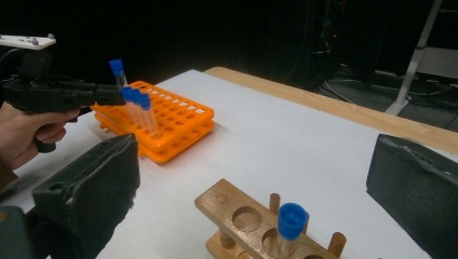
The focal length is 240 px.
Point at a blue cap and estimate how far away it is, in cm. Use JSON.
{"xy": [293, 218], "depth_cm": 13.9}
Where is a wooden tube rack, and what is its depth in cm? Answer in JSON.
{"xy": [243, 219], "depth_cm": 18.9}
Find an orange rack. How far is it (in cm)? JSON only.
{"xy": [184, 116], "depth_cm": 38.9}
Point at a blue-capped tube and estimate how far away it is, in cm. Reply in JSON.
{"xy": [117, 67], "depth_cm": 33.3}
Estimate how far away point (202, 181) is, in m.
0.331
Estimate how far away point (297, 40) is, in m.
1.453
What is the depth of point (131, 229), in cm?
27.8
